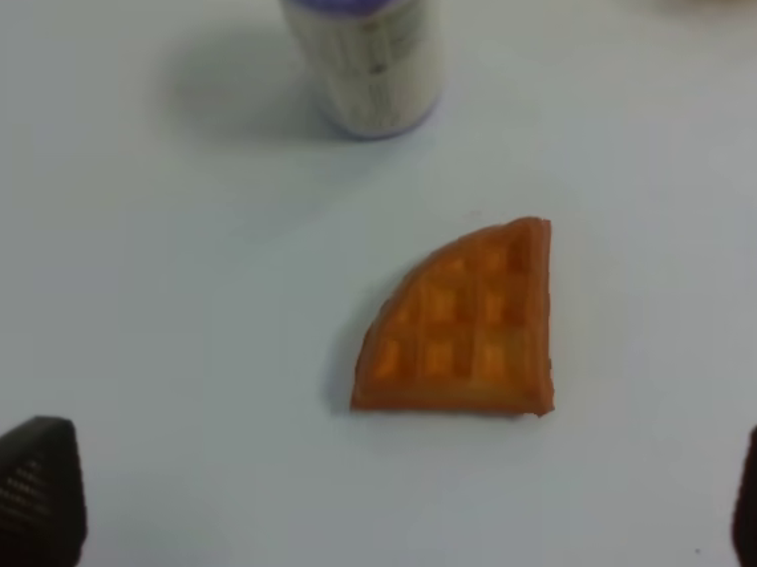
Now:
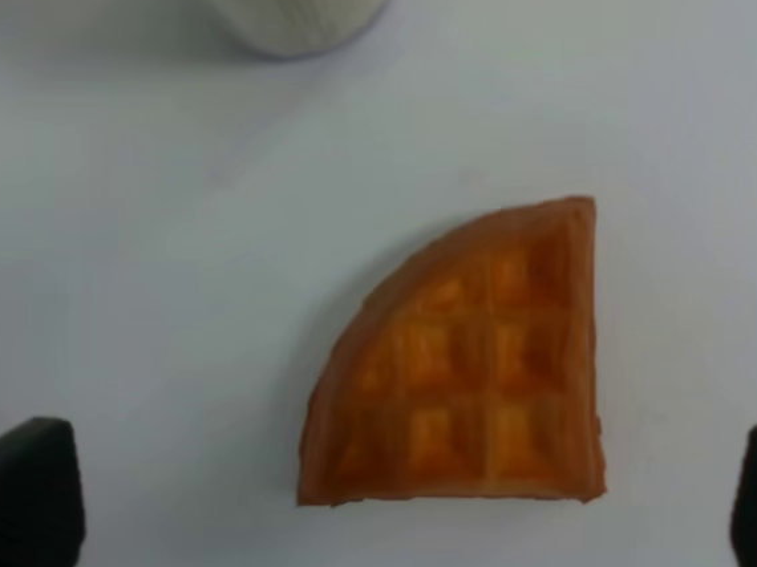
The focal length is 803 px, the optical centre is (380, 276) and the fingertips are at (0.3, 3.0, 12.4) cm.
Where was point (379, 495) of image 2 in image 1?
[403, 396]
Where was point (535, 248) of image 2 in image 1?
[512, 246]
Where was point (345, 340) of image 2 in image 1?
[389, 296]
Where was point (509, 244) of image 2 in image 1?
[494, 240]
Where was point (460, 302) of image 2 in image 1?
[462, 272]
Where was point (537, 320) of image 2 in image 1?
[510, 286]
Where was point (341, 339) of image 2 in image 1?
[387, 297]
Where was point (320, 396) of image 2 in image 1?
[370, 333]
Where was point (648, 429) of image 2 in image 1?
[586, 375]
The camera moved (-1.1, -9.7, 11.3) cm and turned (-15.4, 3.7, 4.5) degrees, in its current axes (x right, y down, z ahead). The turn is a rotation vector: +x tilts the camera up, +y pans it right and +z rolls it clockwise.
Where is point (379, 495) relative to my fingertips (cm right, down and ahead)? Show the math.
In image 1: (403, 396)
Lens distortion: small
Without the rotation = (403, 396) rotated by (15.4, -3.7, -4.5) degrees = (352, 179)
Shift in y = 179 − 495 = -316 px
Pixels from centre = 179 − 276 = -97 px
Depth = (focal length × move down − pixels from centre × move ahead) / shift = (803 × (-9.7) − (-97) × 11.3) / (-316) = (-7789.1 − (-1096.1)) / (-316) = -6693 / (-316) = 21.2 cm
Right of the camera = (x − centre x) × depth / focal length = (379 − 380) × 21.2 / 803 = 0.0 cm
Down from the camera = (y − centre y) × depth / focal length = (495 − 276) × 21.2 / 803 = 5.8 cm
Offset = (right, down, depth) − fingertips = (0.0, 5.8, 21.2) − (0.3, 3.0, 12.4) = (-0.3, 2.8, 8.8) cm
Between the fingers? no
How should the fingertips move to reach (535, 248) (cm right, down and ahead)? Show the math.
In image 1: (512, 246)
Lens distortion: small
Without the rotation = (512, 246) rotated by (15.4, -3.7, -4.5) degrees = (453, 15)
Shift in y = 15 − 248 = -233 px
Pixels from centre = 15 − 276 = -261 px
Depth = (focal length × move down − pixels from centre × move ahead) / shift = (803 × (-9.7) − (-261) × 11.3) / (-233) = (-7789.1 − (-2949.3)) / (-233) = -4839.8 / (-233) = 20.8 cm
Right of the camera = (x − centre x) × depth / focal length = (535 − 380) × 20.8 / 803 = 4.0 cm
Down from the camera = (y − centre y) × depth / focal length = (248 − 276) × 20.8 / 803 = -0.7 cm
Offset = (right, down, depth) − fingertips = (4.0, -0.7, 20.8) − (0.3, 3.0, 12.4) = (3.7, -3.7, 8.4) cm
Between the fingers? no
